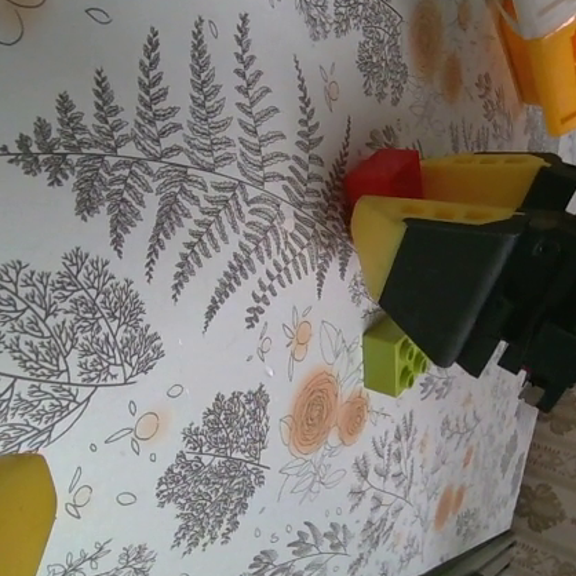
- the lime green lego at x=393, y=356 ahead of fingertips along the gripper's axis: 152 millimetres.
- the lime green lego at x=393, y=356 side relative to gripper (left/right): Right.
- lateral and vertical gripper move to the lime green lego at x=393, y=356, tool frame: 40 millimetres right and 78 millimetres down.
